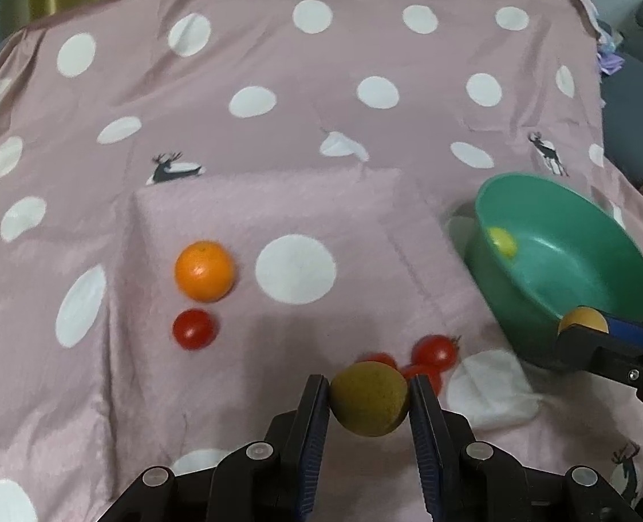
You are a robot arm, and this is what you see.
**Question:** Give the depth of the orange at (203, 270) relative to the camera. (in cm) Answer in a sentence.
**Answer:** In this image, the depth of the orange at (203, 270) is roughly 24.6 cm.

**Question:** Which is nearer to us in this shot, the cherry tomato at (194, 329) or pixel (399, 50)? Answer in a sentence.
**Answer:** Comparing how far the cherry tomato at (194, 329) and pixel (399, 50) are from the camera, the nearer is the cherry tomato at (194, 329).

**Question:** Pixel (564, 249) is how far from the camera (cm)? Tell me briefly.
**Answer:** In camera coordinates, pixel (564, 249) has a depth of 33.2 cm.

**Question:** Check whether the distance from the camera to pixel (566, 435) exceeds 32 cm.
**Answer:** no

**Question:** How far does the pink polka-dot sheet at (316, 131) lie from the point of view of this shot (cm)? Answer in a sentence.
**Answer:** From the viewpoint of this photo, the pink polka-dot sheet at (316, 131) is 44.7 cm away.

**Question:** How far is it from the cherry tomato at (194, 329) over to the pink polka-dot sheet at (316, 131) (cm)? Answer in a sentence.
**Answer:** The distance of the cherry tomato at (194, 329) from the pink polka-dot sheet at (316, 131) is about 31.7 cm.

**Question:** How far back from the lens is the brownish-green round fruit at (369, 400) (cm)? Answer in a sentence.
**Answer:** The estimated depth of the brownish-green round fruit at (369, 400) from the camera is 10.2 cm.

